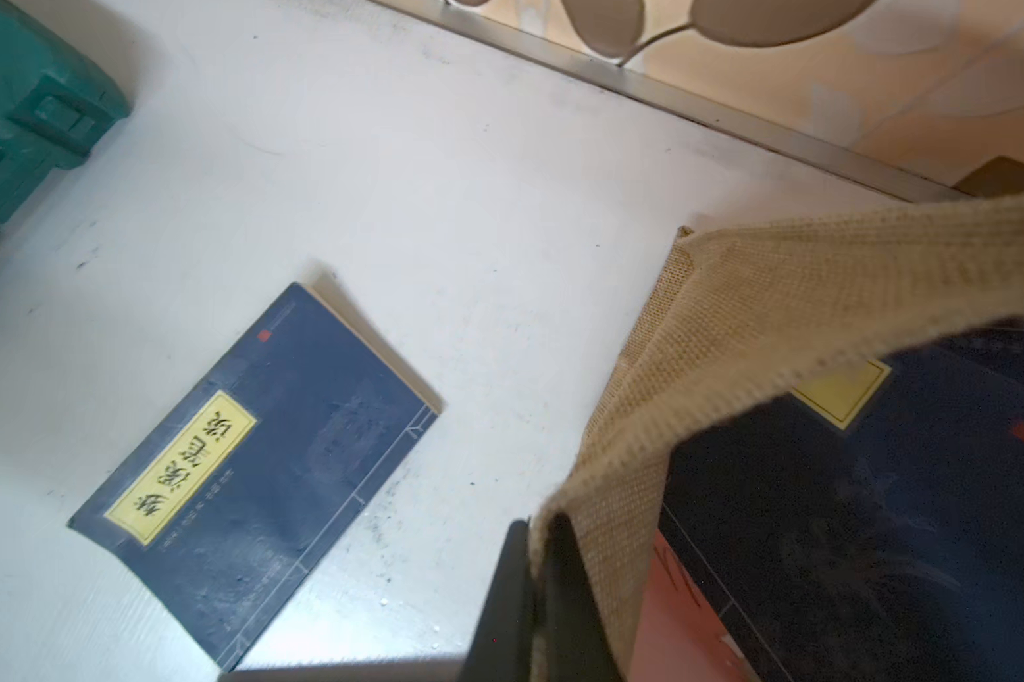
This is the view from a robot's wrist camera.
Query: Could the robot's hand more easily wrap fully around the yellow label at column 217, row 428 than around the navy book at column 235, row 496?
[1] no
[2] yes
Result: [2] yes
Query: Which would leave less of the scene visible when the robot holds it up to its camera, the navy book at column 235, row 496 or the yellow label at column 217, row 428?
[1] the yellow label
[2] the navy book
Result: [2] the navy book
